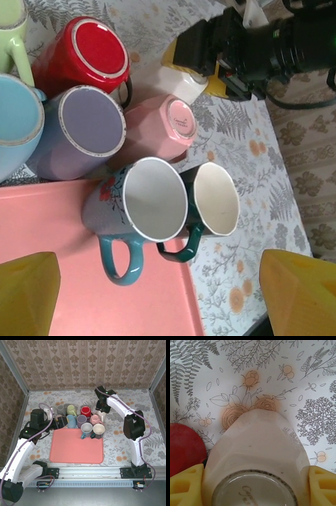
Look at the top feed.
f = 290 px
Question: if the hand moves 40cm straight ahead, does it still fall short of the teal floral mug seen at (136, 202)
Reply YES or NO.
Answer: NO

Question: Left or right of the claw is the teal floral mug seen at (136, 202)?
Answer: Left

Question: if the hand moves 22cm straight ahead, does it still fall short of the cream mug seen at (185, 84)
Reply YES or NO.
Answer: YES

